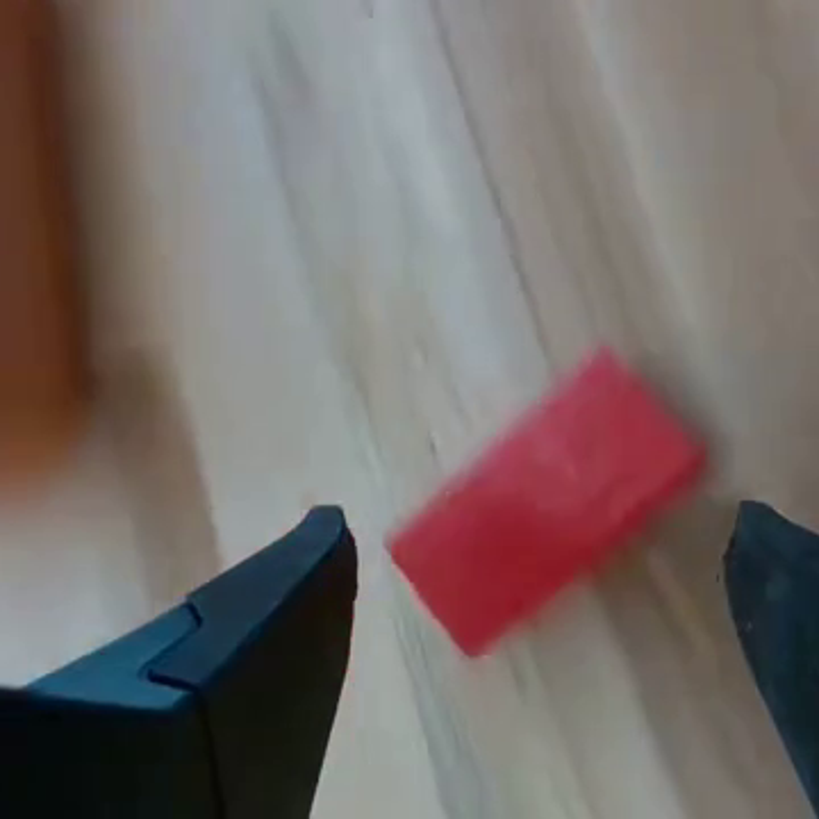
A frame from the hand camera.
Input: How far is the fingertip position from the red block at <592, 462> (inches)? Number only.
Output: 1.4
